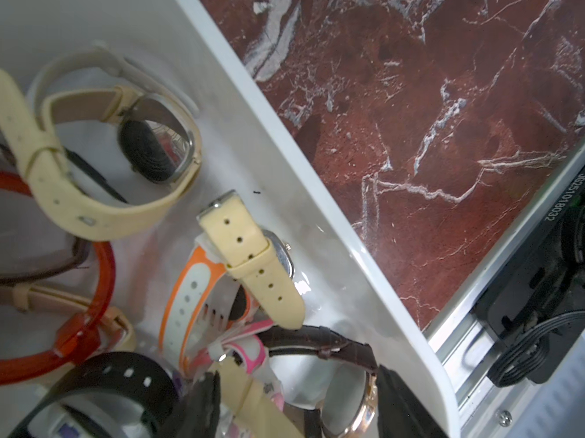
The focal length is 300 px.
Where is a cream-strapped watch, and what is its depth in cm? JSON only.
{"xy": [247, 253], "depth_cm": 9.8}
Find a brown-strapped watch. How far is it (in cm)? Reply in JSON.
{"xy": [332, 425], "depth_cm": 14.6}
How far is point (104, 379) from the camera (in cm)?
10.2
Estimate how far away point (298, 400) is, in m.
0.164
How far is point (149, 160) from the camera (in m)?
0.134
